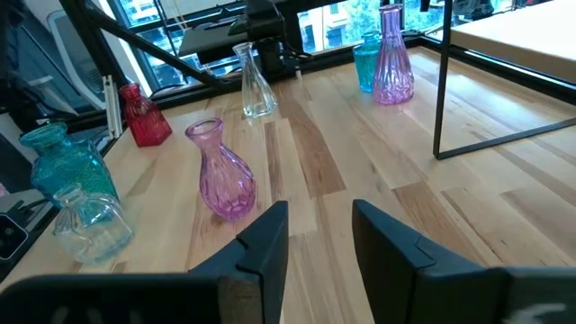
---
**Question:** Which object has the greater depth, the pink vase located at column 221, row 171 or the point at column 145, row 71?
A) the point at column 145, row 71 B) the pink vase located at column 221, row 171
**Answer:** A

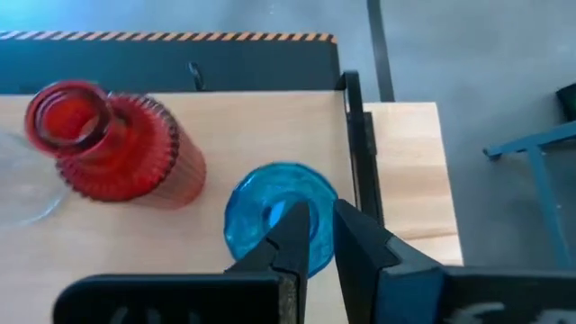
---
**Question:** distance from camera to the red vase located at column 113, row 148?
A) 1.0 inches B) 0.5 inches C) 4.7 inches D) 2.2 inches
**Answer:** C

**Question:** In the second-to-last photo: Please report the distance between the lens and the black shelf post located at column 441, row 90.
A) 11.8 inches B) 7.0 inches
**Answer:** A

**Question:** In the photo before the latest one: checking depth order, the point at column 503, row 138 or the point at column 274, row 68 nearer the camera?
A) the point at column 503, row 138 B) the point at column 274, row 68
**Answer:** A

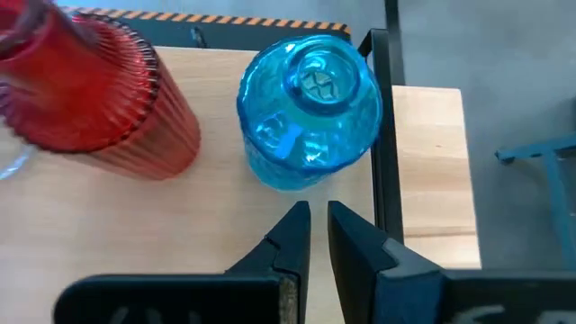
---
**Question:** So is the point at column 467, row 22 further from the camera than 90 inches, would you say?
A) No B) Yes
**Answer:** A

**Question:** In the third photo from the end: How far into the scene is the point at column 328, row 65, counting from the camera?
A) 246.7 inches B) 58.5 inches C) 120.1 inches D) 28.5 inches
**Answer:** D

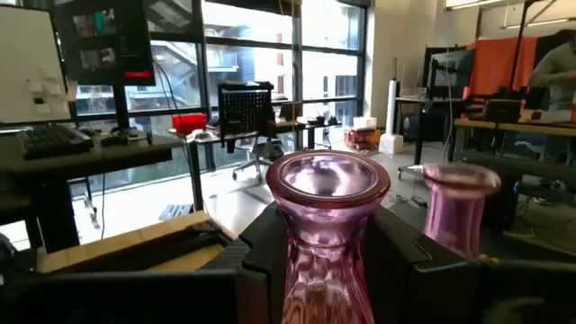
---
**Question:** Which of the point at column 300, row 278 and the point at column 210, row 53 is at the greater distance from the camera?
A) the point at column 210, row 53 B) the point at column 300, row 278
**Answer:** A

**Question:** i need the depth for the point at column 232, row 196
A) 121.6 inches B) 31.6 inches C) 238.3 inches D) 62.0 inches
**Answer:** A

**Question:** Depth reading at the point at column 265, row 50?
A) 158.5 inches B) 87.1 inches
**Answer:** A

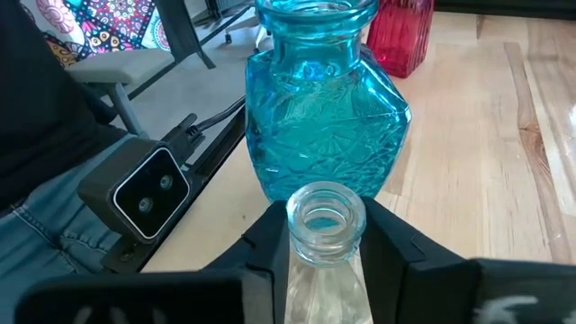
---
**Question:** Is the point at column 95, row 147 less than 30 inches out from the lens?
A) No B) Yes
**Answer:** B

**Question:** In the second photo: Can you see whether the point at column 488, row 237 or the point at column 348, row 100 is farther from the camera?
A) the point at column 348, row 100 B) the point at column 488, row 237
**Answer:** B

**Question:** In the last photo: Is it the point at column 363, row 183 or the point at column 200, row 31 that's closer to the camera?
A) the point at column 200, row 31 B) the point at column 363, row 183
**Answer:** B

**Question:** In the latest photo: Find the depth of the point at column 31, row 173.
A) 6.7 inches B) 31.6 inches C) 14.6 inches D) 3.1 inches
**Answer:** C

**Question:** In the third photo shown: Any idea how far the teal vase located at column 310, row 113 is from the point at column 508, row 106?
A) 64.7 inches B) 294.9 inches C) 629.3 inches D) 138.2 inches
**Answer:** A

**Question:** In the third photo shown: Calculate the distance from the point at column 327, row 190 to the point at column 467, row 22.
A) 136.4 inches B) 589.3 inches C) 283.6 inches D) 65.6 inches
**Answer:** D

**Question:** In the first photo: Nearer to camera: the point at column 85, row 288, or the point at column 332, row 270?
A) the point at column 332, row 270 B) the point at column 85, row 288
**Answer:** B

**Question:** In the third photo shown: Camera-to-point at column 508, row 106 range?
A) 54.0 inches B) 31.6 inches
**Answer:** A

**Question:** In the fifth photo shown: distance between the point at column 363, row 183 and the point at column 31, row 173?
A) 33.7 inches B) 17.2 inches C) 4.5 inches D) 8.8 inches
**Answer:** B

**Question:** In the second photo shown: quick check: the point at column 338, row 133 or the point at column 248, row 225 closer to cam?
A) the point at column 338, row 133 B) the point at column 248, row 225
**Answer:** B

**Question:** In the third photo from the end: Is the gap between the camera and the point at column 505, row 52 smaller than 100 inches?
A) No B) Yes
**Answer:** B

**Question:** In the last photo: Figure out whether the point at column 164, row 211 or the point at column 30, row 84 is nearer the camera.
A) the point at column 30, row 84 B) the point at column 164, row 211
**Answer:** B

